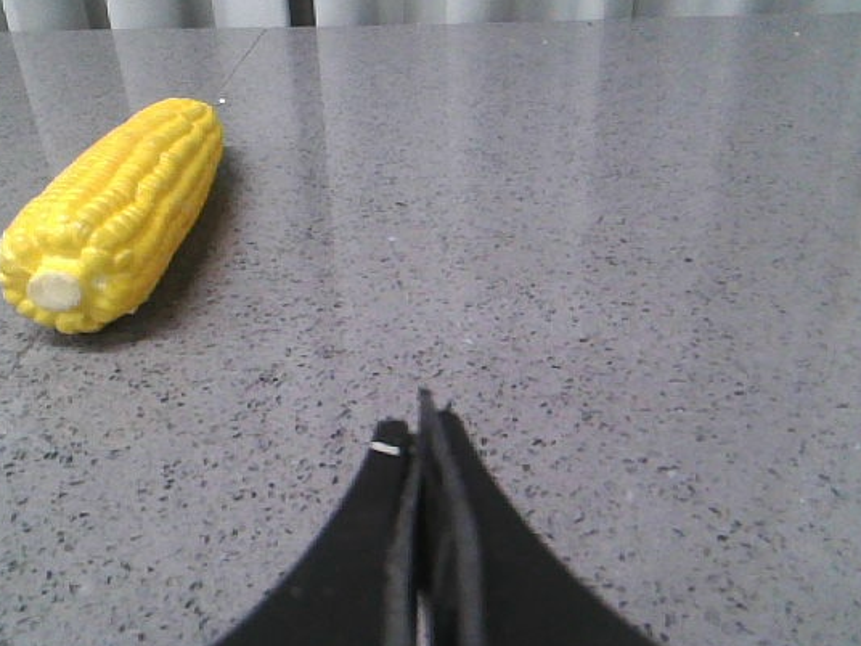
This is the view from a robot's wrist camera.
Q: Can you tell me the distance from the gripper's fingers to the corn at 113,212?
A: 0.184 m
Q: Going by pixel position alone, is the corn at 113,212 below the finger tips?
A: no
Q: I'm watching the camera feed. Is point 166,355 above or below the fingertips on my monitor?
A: above
